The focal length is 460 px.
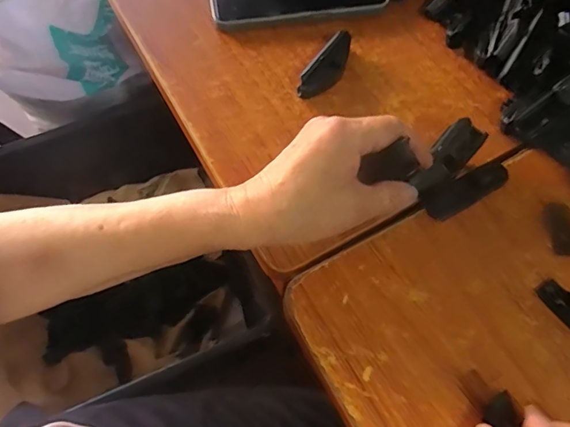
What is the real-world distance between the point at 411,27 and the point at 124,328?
0.708 metres

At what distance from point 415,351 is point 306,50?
10.89 inches

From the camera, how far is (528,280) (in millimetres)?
349

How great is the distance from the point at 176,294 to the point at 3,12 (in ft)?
1.744

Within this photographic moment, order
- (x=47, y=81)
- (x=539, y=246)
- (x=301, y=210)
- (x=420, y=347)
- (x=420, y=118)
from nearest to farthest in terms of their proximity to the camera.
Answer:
1. (x=301, y=210)
2. (x=420, y=347)
3. (x=539, y=246)
4. (x=420, y=118)
5. (x=47, y=81)

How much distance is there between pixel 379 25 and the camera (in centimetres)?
43.9

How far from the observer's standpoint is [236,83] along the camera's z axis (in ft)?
1.335

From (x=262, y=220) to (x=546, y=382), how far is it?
0.228 metres

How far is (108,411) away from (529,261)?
376mm

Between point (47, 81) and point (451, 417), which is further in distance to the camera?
point (47, 81)

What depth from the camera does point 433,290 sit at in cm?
34.2

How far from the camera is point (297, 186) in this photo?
0.282m

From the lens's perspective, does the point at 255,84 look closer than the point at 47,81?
Yes

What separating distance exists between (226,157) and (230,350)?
323 millimetres

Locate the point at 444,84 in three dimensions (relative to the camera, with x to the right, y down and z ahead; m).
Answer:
(0.145, -0.118, 0.421)

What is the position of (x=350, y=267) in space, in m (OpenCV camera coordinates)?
(0.048, 0.040, 0.342)

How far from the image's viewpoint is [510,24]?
1.331ft

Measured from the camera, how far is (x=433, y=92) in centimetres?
41.7

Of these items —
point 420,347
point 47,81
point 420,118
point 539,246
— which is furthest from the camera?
point 47,81

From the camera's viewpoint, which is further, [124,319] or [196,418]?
[124,319]

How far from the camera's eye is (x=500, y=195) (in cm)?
37.8

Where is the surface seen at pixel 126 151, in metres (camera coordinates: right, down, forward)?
(-0.273, -0.107, 0.796)

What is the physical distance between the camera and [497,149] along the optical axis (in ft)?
1.286
